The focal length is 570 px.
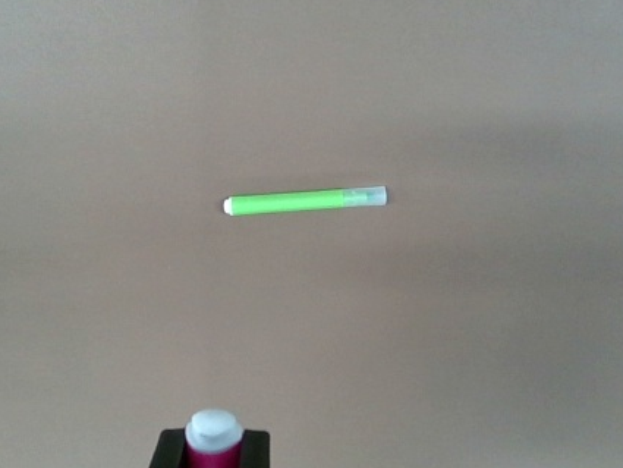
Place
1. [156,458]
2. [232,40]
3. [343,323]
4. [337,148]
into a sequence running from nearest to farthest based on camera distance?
[156,458] < [232,40] < [337,148] < [343,323]

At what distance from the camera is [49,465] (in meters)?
0.558

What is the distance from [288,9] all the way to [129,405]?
387mm

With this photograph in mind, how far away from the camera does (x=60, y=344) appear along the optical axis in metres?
0.512

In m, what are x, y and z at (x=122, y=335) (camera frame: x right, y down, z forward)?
(-0.176, 0.094, 0.511)

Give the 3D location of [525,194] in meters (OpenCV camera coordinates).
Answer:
(0.174, -0.032, 0.484)

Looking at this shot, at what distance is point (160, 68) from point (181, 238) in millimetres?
140

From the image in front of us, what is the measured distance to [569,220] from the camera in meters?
0.494

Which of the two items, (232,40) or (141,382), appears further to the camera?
(141,382)

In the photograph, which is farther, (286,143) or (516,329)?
(516,329)

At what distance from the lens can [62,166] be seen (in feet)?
1.502

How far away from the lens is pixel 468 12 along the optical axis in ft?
1.434

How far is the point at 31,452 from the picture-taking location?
55.1cm

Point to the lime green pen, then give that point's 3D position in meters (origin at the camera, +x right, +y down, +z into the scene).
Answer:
(304,201), at (-0.007, -0.026, 0.474)

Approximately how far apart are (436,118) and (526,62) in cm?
7.6

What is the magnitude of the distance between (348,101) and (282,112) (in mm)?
52

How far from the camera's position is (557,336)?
530 mm

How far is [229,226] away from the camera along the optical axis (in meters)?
0.482
